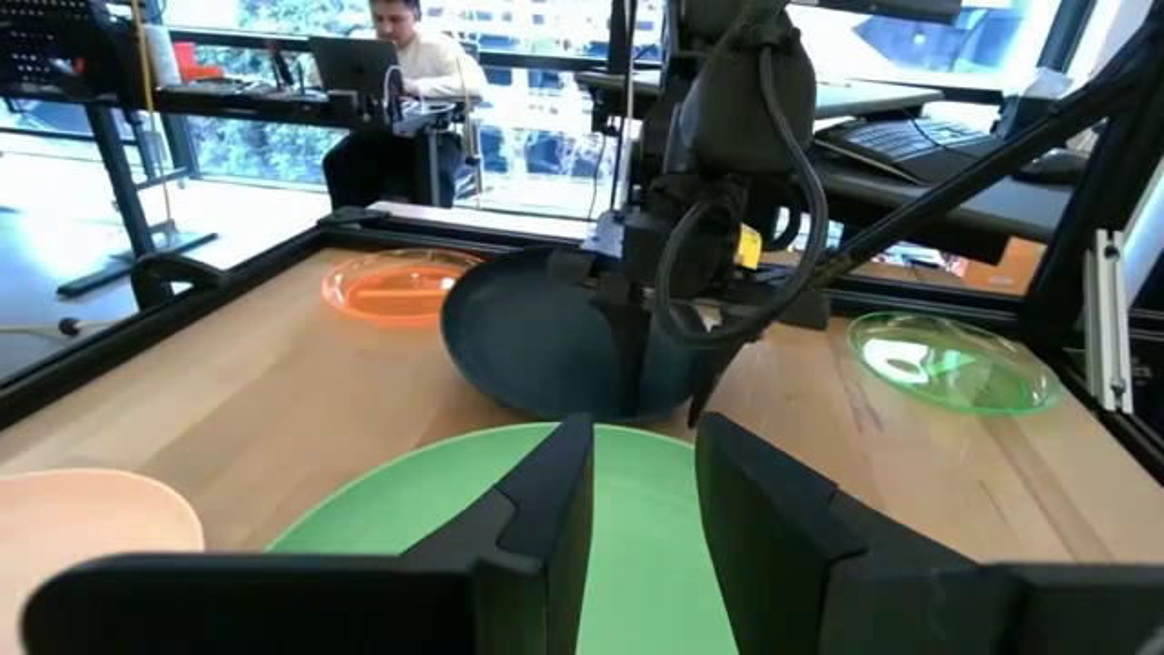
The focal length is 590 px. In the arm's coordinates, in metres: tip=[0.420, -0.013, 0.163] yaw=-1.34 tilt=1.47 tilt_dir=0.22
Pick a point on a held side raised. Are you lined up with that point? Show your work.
Held side raised: pixel (544, 337)
Going straight down, the gripper lands: below the picture
Error right in the picture ≈ -0.032 m
Error up in the picture ≈ 0.311 m
Picture right, in the arm's axes = (cos(yaw), sin(yaw)) = (cos(-1.34), sin(-1.34)) = (0.229, -0.973)
Picture up, in the arm's axes = (-sin(yaw), cos(yaw)) = (0.973, 0.229)
Move = error right · picture right + error up · picture up = -0.032 · (0.229, -0.973) + 0.311 · (0.973, 0.229) = (0.295, 0.102) m
Target = tip + move = (0.420, -0.013) + (0.295, 0.102) = (0.715, 0.089) m
Distance to move = √(0.295² + 0.102²) = 0.312 m
Lined up (within 0.02 m)? 0.312 ≥ 0.02, so no
